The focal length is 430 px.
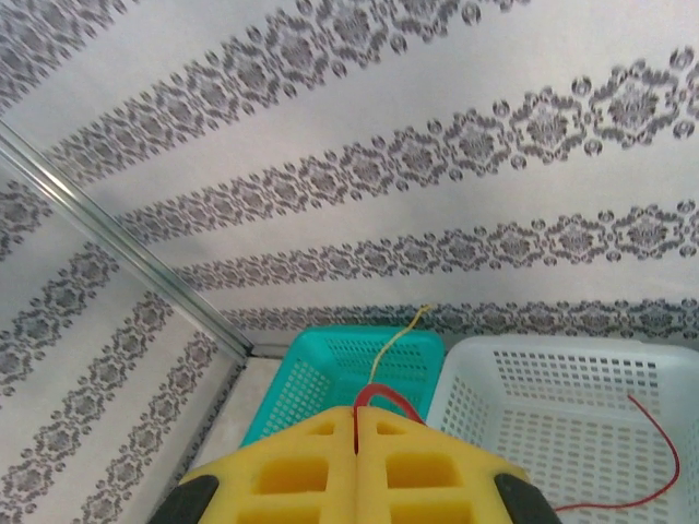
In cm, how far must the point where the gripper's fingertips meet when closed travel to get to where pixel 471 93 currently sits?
33.0

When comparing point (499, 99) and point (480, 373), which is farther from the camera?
point (480, 373)

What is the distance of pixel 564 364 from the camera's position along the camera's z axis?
477mm

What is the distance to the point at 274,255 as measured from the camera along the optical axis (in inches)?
25.54

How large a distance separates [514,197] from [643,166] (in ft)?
0.349

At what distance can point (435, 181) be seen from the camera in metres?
0.436

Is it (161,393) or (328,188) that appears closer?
(328,188)

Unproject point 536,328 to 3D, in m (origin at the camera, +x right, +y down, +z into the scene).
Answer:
(0.244, 0.080, 0.557)

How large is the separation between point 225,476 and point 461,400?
0.496 metres

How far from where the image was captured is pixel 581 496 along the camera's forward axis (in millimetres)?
449

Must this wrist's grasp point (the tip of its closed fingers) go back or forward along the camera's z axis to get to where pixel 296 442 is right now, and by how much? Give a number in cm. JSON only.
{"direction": "back", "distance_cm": 2.0}

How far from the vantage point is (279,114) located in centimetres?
43.9

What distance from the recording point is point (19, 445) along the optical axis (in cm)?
62.8

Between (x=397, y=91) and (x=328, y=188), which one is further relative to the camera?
(x=328, y=188)

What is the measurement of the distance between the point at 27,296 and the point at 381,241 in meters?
0.544

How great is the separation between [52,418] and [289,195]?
1.716 feet

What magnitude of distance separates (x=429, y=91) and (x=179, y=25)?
242mm

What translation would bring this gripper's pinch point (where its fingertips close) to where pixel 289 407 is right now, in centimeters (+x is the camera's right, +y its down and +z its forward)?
(-9.2, 18.0, 56.2)

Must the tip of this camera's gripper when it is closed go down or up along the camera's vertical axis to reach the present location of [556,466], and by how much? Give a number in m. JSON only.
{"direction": "down", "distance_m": 0.190}

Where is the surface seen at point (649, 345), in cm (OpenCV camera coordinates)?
(29.7, 7.8, 42.1)

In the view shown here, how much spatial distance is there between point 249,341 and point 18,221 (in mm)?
474

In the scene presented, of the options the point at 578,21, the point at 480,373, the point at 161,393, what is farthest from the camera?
the point at 161,393

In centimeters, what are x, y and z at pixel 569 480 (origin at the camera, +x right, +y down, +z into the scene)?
(23.9, 23.4, 46.3)

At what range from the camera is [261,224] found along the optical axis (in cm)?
59.8

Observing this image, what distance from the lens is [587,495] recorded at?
44.7 centimetres

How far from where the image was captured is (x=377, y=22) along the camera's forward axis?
0.335 metres

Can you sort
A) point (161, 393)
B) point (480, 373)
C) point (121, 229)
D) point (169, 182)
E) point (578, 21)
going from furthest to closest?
1. point (161, 393)
2. point (121, 229)
3. point (169, 182)
4. point (480, 373)
5. point (578, 21)
